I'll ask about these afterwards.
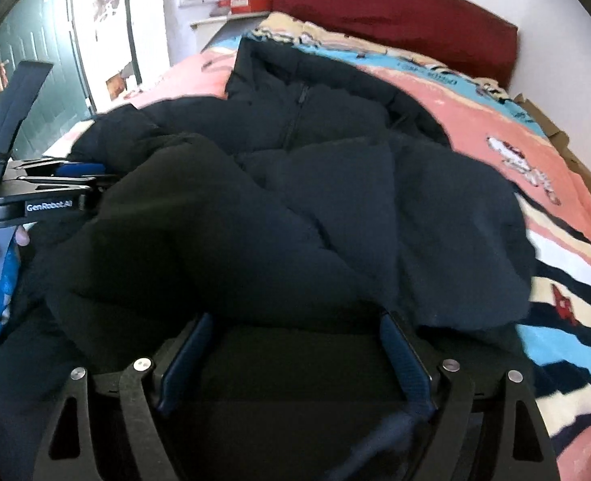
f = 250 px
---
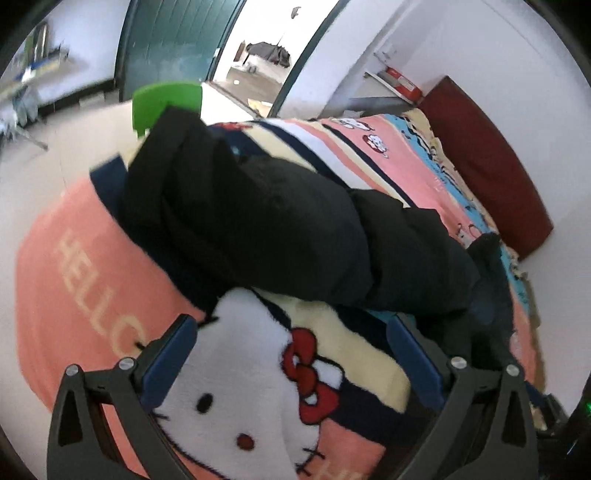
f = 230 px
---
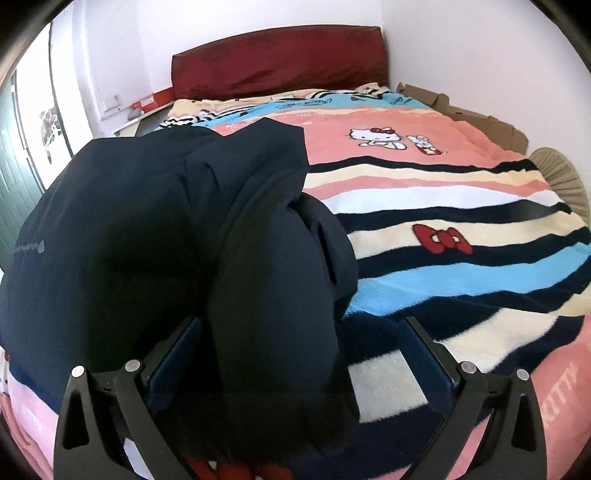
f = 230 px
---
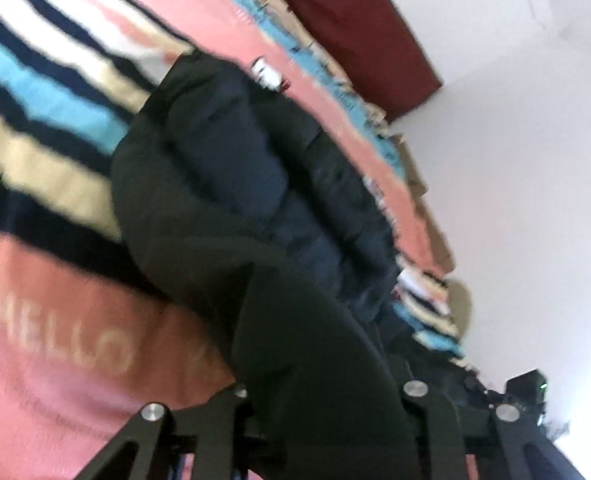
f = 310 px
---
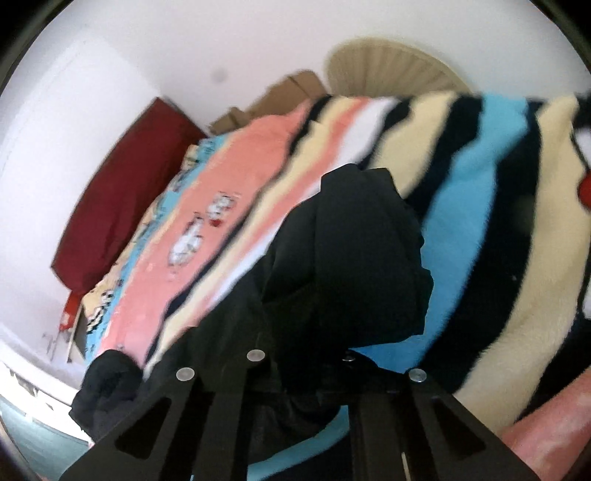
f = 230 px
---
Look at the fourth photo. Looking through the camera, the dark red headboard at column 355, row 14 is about 131.5 cm away.
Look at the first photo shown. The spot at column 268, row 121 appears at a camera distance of 26.5 cm.
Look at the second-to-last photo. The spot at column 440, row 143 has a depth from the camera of 152.8 cm.
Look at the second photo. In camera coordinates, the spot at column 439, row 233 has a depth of 25.3 cm.
